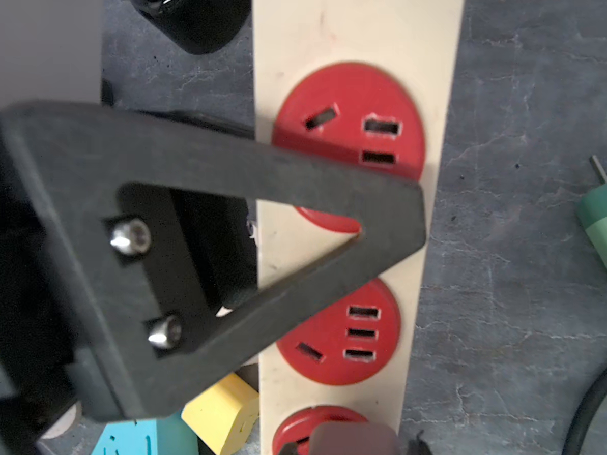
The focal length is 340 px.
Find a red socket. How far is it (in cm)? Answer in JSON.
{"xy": [348, 117], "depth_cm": 7.8}
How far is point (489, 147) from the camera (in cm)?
20.5
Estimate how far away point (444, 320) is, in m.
0.206
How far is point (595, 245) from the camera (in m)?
0.170
